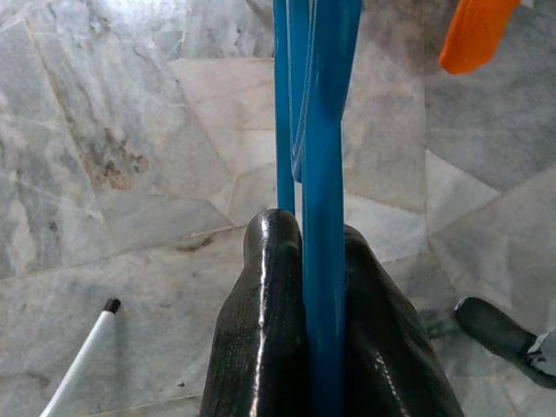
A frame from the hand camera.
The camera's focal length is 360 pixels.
The distance from the camera to the surface at (191, 345) exceeds that to the surface at (340, 105) by 0.630 meters.
As for the surface at (480, 405) and the surface at (186, 199), the farther away is the surface at (186, 199).
The surface at (38, 111) is at a depth of 0.911 meters.
The depth of the surface at (167, 315) is 0.710 meters.
Along the camera's viewing axis, the surface at (98, 351) is 0.706 meters out.
